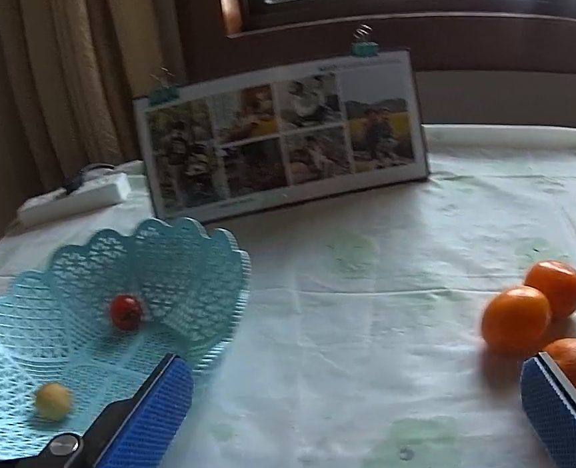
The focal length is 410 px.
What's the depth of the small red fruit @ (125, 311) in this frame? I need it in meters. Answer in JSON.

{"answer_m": 0.277}

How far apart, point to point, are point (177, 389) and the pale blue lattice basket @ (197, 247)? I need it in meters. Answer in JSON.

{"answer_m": 0.193}

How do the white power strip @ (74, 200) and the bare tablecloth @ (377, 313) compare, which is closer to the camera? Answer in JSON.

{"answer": "bare tablecloth"}

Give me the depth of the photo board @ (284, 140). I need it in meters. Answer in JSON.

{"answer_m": 0.403}

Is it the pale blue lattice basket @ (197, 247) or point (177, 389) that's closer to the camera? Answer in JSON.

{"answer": "point (177, 389)"}

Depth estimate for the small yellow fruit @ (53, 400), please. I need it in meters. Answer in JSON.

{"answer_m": 0.206}

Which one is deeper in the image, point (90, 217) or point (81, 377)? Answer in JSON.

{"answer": "point (90, 217)"}

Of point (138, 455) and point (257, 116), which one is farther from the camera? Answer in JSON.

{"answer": "point (257, 116)"}

